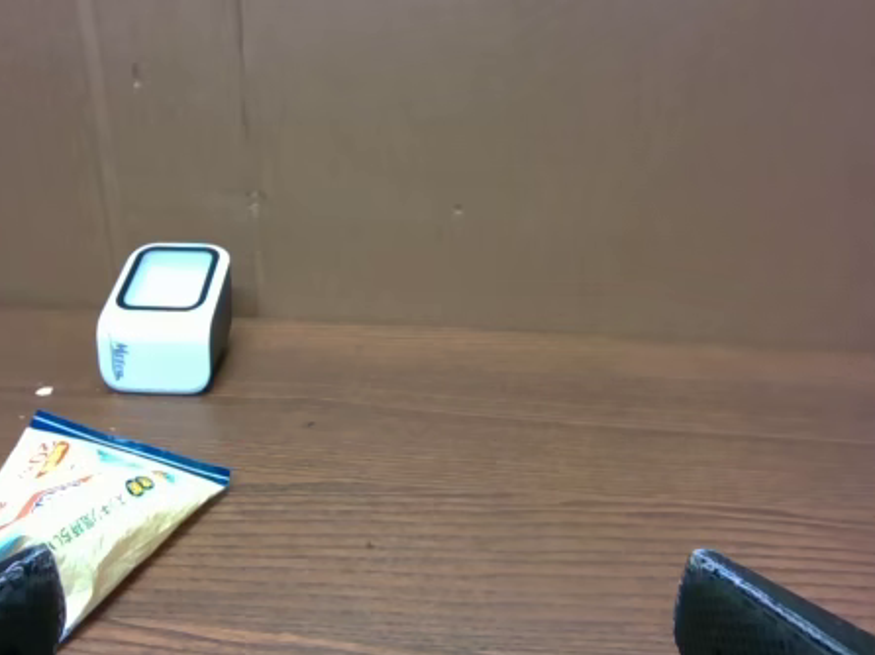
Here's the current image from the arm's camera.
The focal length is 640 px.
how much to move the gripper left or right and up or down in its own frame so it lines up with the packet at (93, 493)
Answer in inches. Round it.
Left by 5 in, down by 5 in.
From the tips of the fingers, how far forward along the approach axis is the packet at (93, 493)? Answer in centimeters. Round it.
19 cm.
